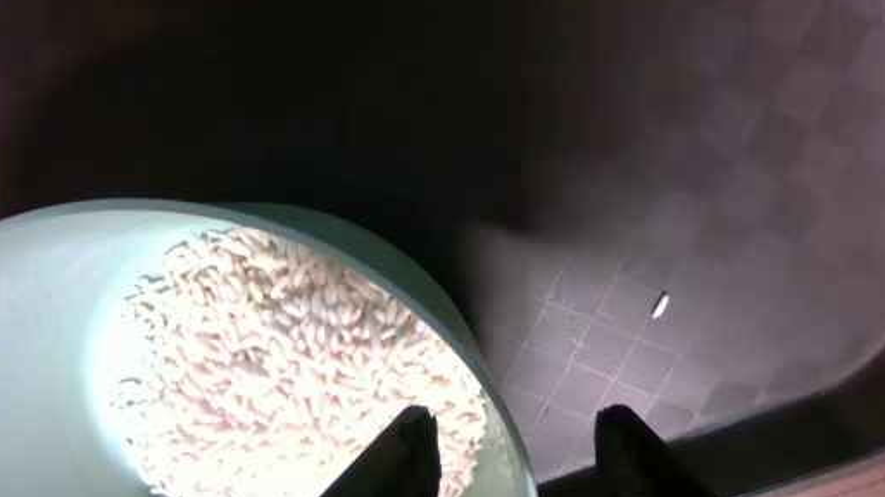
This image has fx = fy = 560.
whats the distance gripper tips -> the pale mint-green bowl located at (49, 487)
108mm

